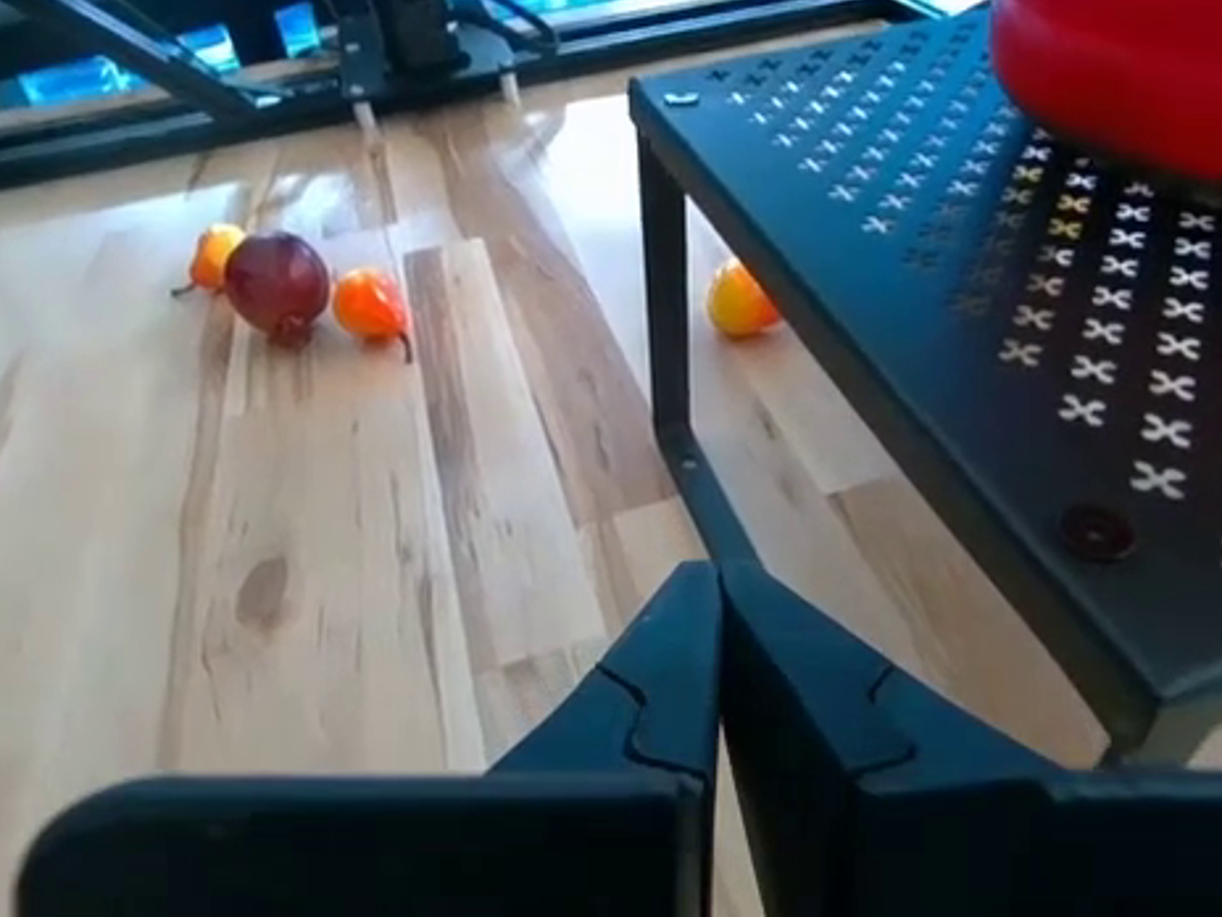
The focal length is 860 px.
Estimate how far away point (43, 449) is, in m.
0.368
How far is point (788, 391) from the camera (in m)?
0.351
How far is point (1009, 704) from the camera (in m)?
0.239
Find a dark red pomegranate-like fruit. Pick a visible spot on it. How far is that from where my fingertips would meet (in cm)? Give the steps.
Where the fingertips would meet: at (727, 591), depth ~ 10.9 cm
Dark red pomegranate-like fruit: at (275, 267), depth ~ 38.9 cm
Ahead = object depth - fingertip depth = 38.9 - 10.9 = 28.0 cm
Right of the fingertips ~ -17.9 cm
Down from the fingertips ~ -10.0 cm
Total distance = sqrt(ahead**2 + right**2 + down**2) = sqrt(28.0**2 + (-17.9)**2 + (-10.0)**2) = 34.7 cm
